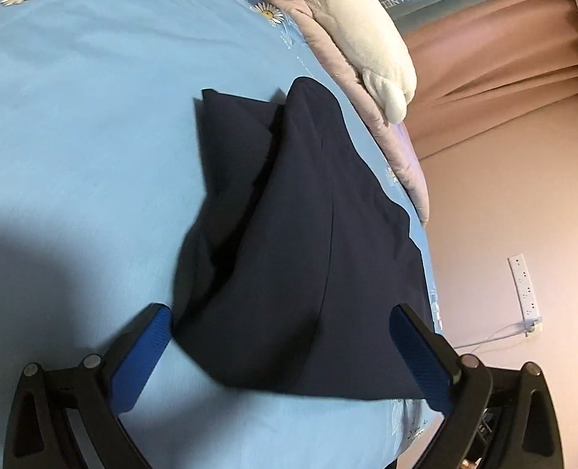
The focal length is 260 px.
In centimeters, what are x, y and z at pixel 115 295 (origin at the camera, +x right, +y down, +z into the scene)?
(-8.3, 2.9, 10.3)

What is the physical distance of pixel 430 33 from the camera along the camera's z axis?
92.5cm

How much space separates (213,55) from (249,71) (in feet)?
0.20

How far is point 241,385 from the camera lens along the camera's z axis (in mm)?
126

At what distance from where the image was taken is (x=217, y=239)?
0.14 m

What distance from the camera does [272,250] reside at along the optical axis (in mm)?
150

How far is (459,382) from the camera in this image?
0.07 meters

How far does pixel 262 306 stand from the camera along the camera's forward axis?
139 millimetres

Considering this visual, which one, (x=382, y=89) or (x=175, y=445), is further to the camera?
(x=382, y=89)

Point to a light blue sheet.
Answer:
[64,133]

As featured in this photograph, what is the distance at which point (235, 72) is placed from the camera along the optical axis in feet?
0.81

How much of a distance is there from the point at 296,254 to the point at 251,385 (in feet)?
0.28

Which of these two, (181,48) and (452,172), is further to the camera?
(452,172)

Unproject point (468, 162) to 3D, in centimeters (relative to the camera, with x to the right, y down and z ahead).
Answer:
(117.4, -47.0, 137.5)

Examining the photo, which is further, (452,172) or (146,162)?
(452,172)

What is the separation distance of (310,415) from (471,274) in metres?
1.36

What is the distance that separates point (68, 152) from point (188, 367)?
12.9 centimetres

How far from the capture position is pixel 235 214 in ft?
0.50
